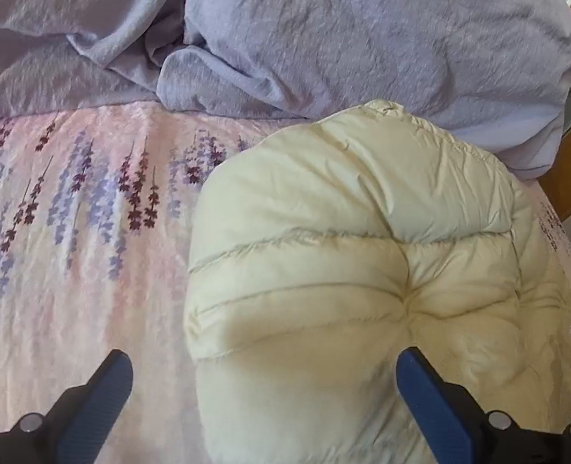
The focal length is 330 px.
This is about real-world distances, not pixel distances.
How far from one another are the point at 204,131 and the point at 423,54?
8.66 inches

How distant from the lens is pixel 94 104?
0.26 metres

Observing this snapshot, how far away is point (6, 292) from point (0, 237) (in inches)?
1.79

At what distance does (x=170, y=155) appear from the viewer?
0.828 ft

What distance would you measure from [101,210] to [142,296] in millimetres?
73

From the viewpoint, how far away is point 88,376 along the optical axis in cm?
14.5

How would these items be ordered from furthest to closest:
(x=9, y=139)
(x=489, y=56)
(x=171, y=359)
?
1. (x=489, y=56)
2. (x=9, y=139)
3. (x=171, y=359)

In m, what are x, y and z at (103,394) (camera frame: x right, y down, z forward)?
(-0.053, 0.047, 0.077)

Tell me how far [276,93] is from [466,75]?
0.21m

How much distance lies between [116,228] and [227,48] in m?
0.18

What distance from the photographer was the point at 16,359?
0.436 feet

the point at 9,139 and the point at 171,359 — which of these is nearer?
the point at 171,359

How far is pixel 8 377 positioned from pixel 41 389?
2.4 cm

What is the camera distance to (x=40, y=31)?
0.608 feet

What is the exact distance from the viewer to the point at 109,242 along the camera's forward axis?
19.3 cm

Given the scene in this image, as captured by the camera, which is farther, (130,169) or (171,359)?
(130,169)

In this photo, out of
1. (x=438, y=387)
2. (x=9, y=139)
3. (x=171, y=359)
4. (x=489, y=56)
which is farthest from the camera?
(x=489, y=56)

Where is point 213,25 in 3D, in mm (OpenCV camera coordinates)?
(-56, -175, 232)

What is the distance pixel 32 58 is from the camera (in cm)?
20.3

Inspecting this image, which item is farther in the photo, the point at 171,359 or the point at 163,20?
the point at 163,20

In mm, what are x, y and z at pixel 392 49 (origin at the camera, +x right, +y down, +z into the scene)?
(100, -172, 261)

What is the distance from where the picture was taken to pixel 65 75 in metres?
0.23

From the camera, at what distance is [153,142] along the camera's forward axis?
25.2 centimetres
